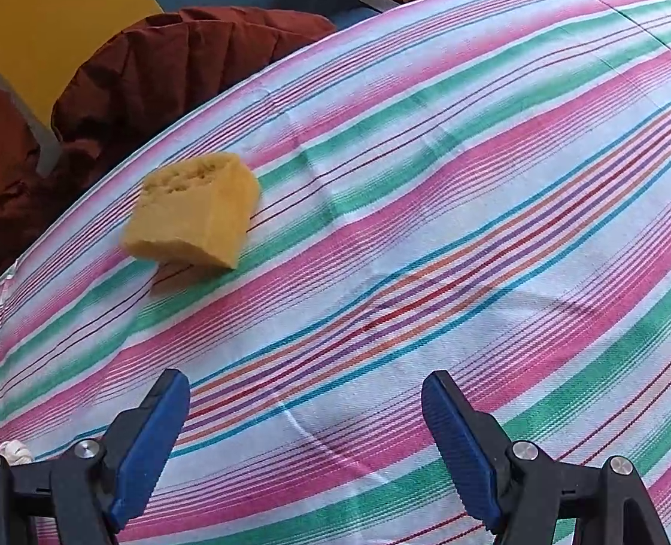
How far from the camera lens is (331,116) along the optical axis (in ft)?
0.729

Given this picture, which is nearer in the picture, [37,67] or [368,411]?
[368,411]

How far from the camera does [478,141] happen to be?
0.181 metres

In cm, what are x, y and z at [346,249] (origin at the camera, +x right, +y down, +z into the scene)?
(0.6, -1.1, 17.8)

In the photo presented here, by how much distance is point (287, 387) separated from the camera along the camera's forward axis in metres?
0.157

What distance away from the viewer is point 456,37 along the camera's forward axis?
224 mm

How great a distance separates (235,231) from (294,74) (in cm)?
15.1

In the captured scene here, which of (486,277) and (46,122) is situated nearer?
(486,277)

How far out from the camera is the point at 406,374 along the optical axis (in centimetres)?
14.5

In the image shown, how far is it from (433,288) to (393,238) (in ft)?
0.104

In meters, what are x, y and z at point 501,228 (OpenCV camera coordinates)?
(0.077, -0.020, 0.158)

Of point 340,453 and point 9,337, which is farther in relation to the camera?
point 9,337

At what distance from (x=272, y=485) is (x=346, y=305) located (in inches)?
3.45

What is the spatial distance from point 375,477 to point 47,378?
24.1 cm

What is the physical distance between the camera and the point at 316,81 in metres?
0.243

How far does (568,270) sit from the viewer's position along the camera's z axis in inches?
5.51

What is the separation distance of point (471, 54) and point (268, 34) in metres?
0.241

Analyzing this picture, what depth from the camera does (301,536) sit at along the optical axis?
124mm

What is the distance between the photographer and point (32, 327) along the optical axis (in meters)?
0.235

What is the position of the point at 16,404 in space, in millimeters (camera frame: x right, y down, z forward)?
(-263, 112, 205)

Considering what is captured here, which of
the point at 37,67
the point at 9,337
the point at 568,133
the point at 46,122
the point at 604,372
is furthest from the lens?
the point at 46,122

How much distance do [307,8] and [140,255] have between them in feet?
2.400

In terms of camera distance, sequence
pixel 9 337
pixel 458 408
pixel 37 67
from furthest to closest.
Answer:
pixel 37 67 > pixel 9 337 > pixel 458 408
